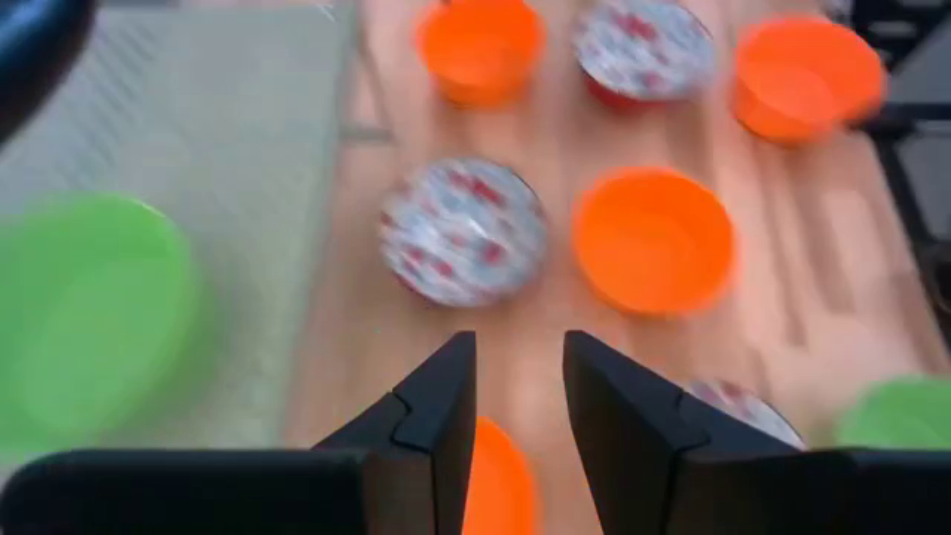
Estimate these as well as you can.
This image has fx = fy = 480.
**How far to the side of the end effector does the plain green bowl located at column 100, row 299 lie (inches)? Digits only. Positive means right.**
-8.3

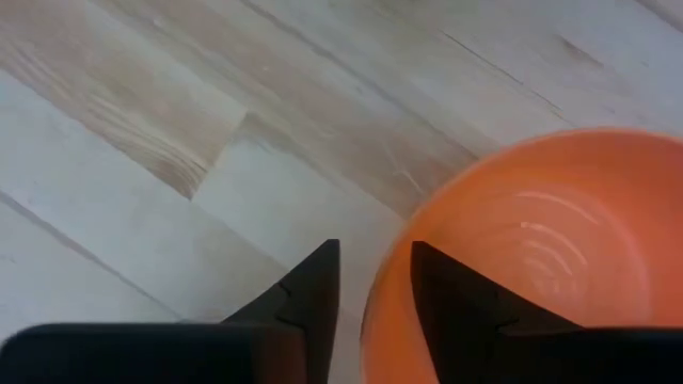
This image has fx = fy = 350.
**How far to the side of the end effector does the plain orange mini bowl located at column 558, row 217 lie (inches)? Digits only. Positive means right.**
2.7

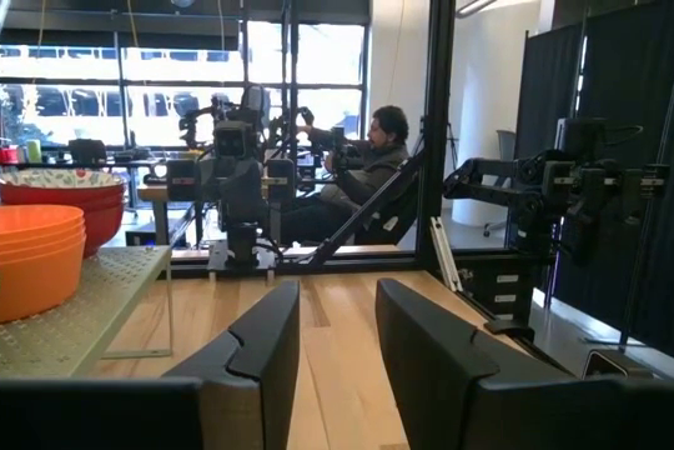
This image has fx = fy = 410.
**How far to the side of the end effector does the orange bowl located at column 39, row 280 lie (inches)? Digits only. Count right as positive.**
-8.0

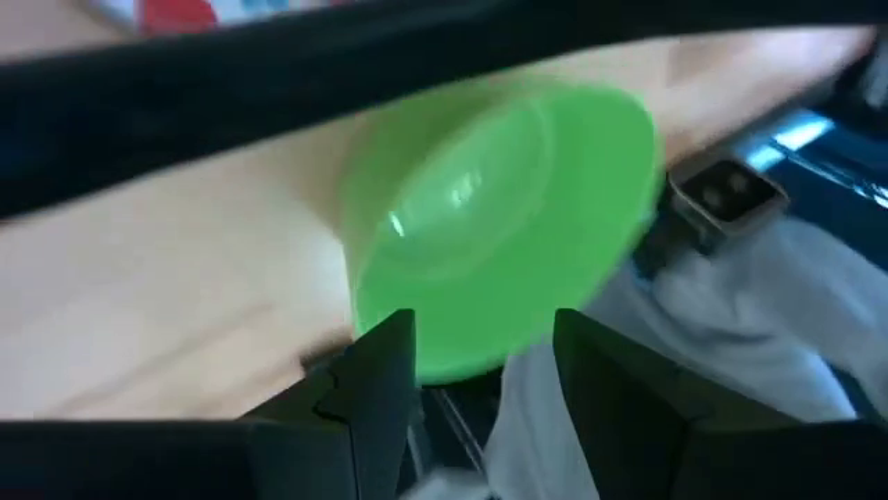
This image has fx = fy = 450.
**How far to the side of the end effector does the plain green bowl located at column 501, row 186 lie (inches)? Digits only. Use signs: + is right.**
0.5

